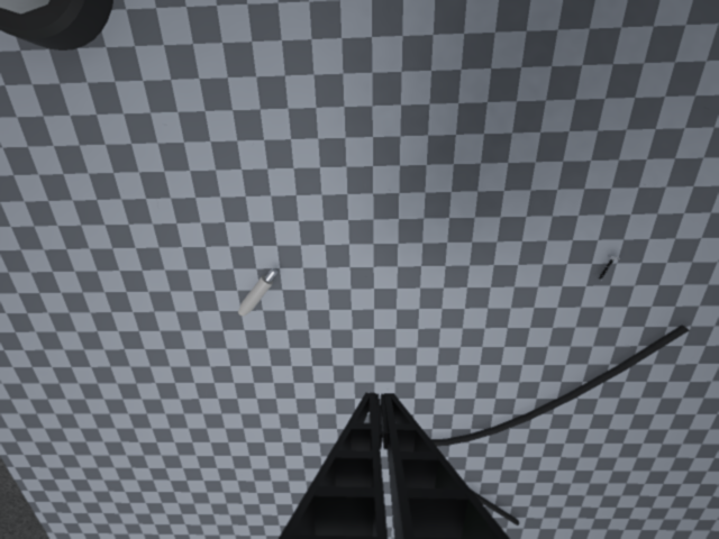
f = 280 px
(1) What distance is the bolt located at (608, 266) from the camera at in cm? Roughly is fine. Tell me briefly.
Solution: Around 22 centimeters.
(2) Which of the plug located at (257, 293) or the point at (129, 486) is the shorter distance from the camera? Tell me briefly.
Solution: The plug located at (257, 293), it seems.
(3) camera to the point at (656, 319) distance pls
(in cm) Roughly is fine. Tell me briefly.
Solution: Depth: 24 centimeters.
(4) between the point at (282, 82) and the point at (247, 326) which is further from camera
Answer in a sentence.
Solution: The point at (247, 326) is the farther one.
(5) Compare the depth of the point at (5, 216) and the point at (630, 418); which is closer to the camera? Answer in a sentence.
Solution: The point at (5, 216) is closest.
